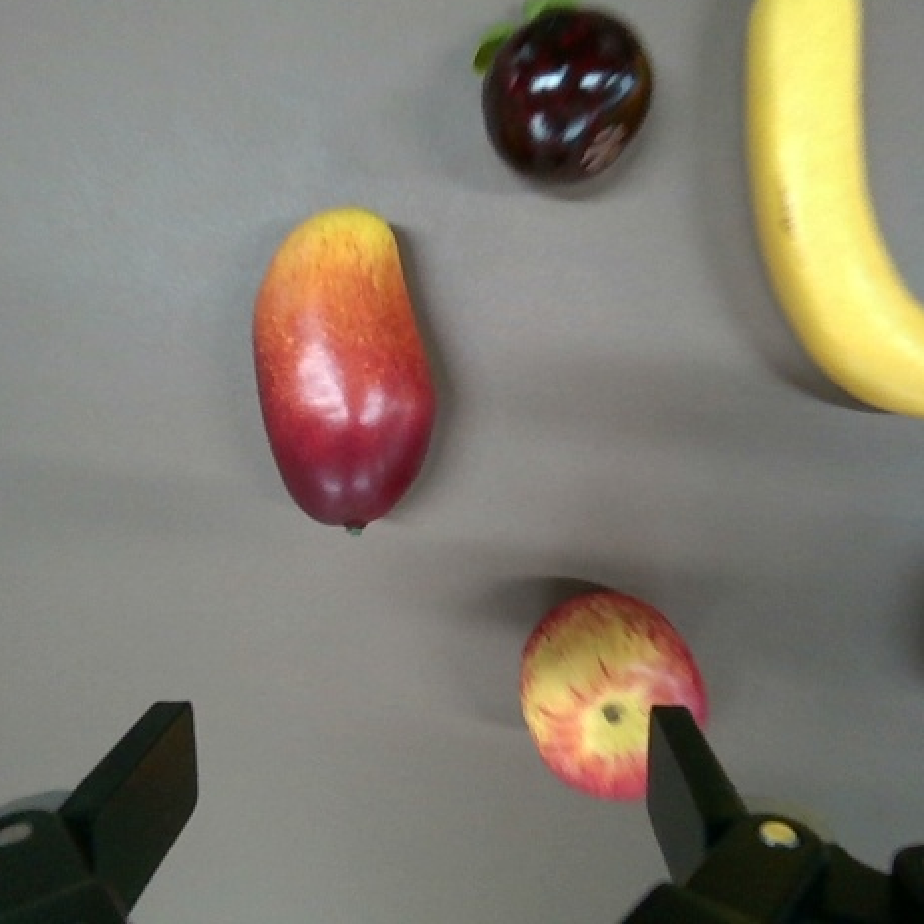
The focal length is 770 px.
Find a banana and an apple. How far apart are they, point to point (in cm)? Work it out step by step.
Banana: pixel (853, 312), depth: about 27.6 cm
Apple: pixel (603, 660), depth: about 28.0 cm
Difference across the image: about 15.5 cm
Depth difference = 28.0 - 27.6 = 0.4 cm
Straight-line distance = sqrt(difference across the image^2 + depth difference^2) = sqrt(15.5^2 + 0.4^2) = 15.5 cm
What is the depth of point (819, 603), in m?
0.333
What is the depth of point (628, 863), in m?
0.362
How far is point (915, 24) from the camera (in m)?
0.293
